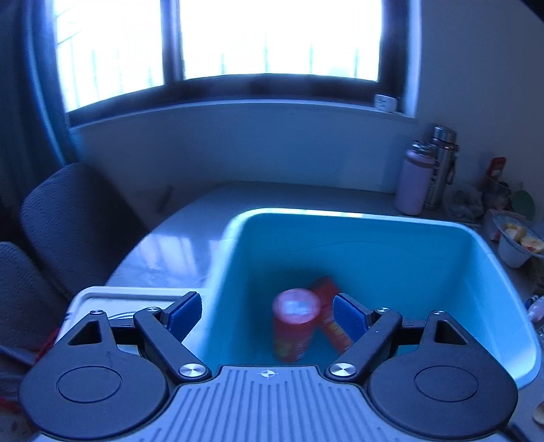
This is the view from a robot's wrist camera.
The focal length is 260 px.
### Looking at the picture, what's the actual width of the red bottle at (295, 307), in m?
I'd estimate 0.048 m.

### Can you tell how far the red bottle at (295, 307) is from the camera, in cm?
I'd say 28.0 cm.

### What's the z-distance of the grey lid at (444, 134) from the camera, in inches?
Estimated at 20.5 in.

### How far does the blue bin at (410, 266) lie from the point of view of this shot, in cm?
Its depth is about 31.0 cm.

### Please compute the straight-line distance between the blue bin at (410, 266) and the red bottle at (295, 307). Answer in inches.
Approximately 6.6 in.

